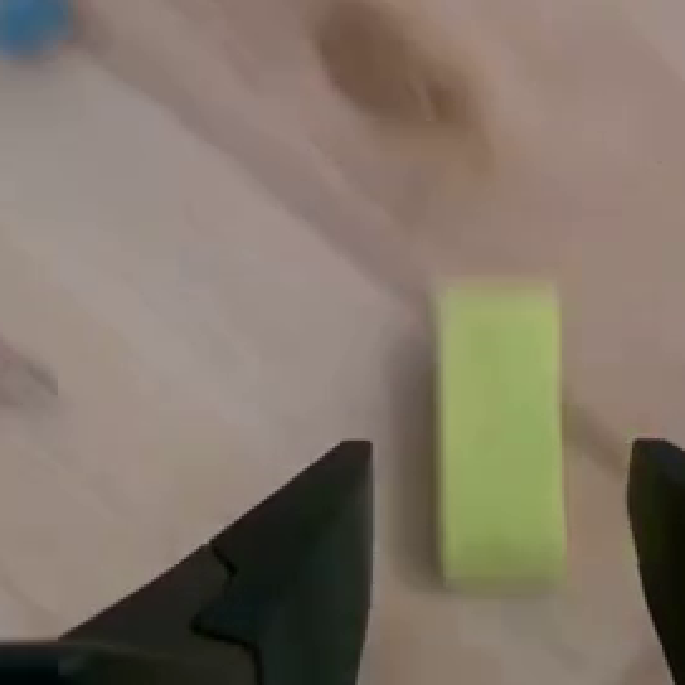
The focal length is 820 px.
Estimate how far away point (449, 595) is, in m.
0.139
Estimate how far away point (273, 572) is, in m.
0.068
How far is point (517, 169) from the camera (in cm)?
14.6
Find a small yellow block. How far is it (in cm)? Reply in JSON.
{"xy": [499, 434], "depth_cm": 13.2}
